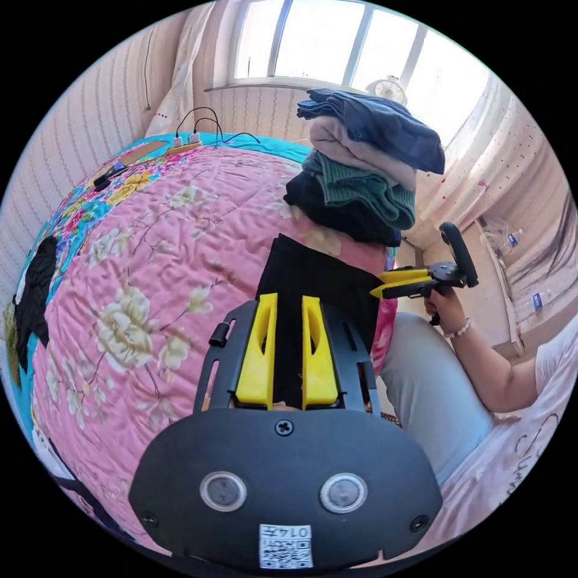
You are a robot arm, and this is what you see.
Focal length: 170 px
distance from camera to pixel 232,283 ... 0.266 m
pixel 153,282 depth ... 0.247 m
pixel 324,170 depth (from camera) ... 0.265 m
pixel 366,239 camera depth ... 0.347 m
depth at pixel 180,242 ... 0.291 m
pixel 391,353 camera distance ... 0.285 m
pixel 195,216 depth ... 0.326 m
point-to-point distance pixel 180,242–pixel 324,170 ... 0.316 m
